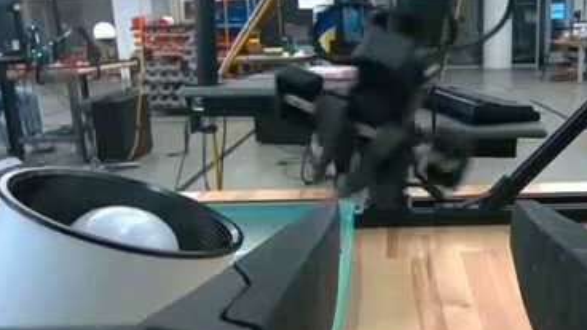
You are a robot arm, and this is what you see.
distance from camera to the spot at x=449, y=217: 676 millimeters
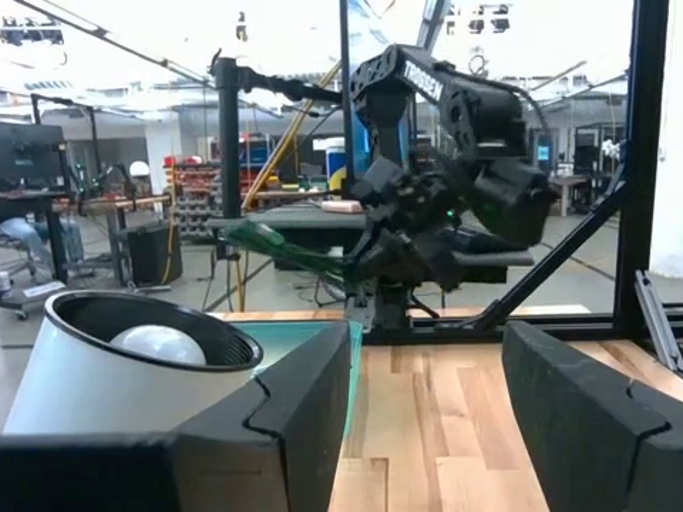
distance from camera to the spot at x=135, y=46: 4332 millimeters
